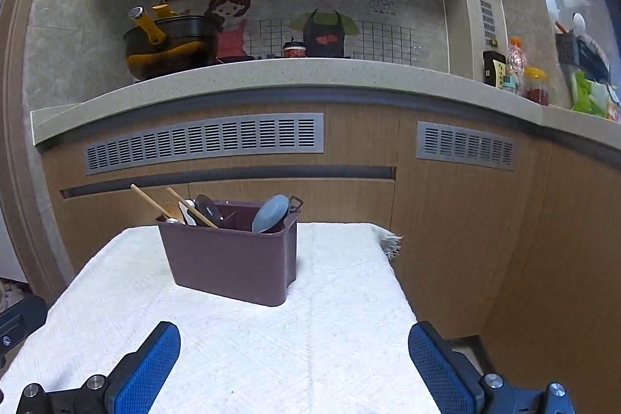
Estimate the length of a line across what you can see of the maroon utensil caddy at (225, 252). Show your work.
Actual size ≈ 13.3 cm
Opposite edges: (223, 295), (229, 201)
Size in the image = √((229 - 223)² + (295 - 201)²) = 94 px
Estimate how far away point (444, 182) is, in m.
0.517
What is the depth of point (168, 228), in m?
0.327
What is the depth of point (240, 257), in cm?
32.1
